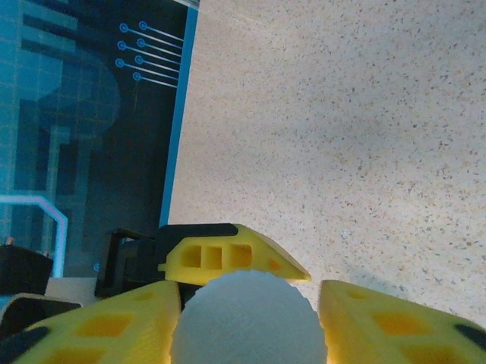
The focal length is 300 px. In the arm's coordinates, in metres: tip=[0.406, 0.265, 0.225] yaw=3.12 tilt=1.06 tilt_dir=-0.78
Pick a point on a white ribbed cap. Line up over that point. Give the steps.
White ribbed cap: at (251, 319)
Where the gripper would land: (476, 260)
Offset right in the picture ≈ 0.012 m, after correcting for the viewing angle (in raw pixels, the point is left of the landing spot)
Offset up in the picture ≈ -0.003 m
Picture right, in the arm's axes = (cos(yaw), sin(yaw)) = (cos(3.12), sin(3.12)) = (-1.000, 0.022)
Picture up, in the arm's axes = (-sin(yaw), cos(yaw)) = (-0.022, -1.000)
Move = offset right × picture right + offset up × picture up = 0.012 × (-1.000, 0.022) + (-0.003) × (-0.022, -1.000) = (-0.012, 0.003) m
Target = tip + move = (0.406, 0.265) + (-0.012, 0.003) = (0.394, 0.268) m
Length of the move = √((-0.012)² + 0.003²) = 0.012 m
Already lined up (within 0.02 m)? 0.012 < 0.02, so yes
